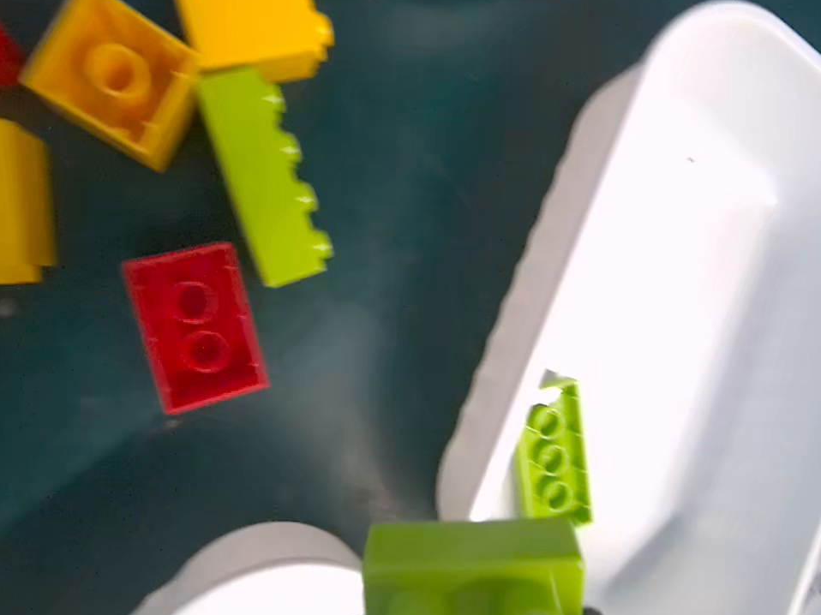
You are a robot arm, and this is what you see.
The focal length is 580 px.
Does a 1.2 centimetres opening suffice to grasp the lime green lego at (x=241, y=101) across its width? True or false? false
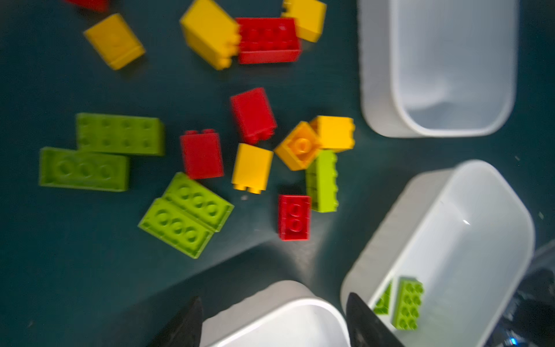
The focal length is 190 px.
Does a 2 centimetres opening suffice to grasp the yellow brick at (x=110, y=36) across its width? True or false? false
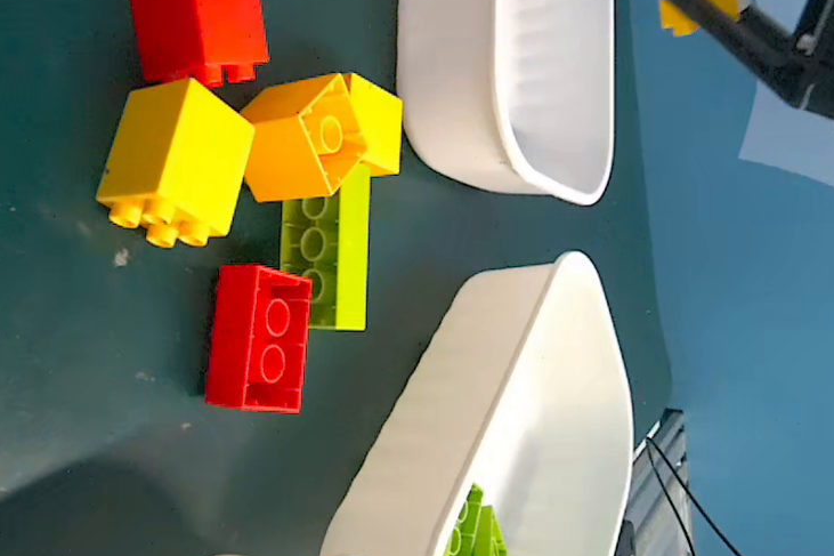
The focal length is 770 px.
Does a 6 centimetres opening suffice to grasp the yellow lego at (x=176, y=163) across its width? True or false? true
